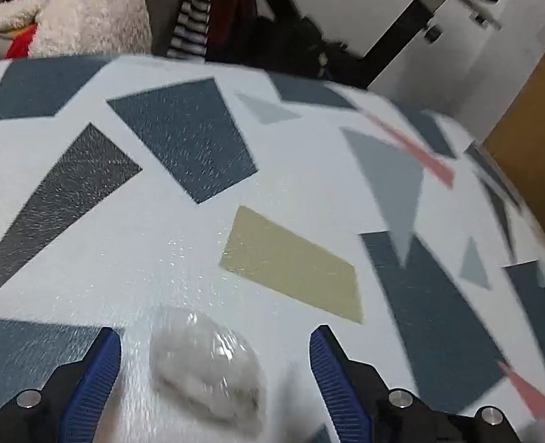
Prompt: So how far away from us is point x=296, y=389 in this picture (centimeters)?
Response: approx. 14.9 centimeters

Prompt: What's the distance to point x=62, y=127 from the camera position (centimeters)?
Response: approx. 20.1 centimeters

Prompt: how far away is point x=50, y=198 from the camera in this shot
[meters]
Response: approx. 0.163 meters

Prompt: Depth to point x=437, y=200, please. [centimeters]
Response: approx. 30.9 centimeters

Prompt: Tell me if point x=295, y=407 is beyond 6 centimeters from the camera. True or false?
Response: true

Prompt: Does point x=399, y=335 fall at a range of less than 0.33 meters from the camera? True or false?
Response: true

